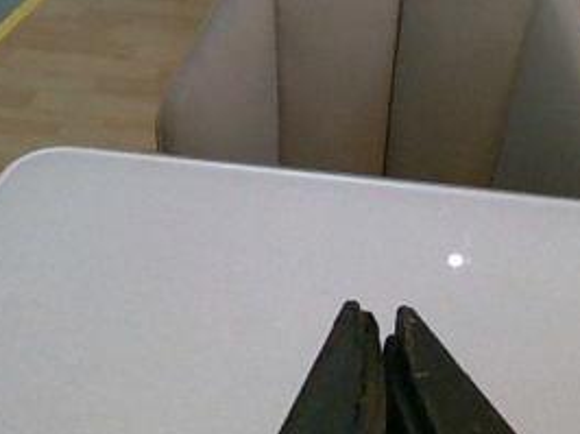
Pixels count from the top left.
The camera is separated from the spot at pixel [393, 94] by 0.90 metres.
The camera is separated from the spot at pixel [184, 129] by 0.87 metres.
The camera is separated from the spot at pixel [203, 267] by 0.70 metres.
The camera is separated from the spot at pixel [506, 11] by 0.84 metres.
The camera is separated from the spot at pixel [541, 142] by 0.86 metres.
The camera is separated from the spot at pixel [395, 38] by 0.88 metres.
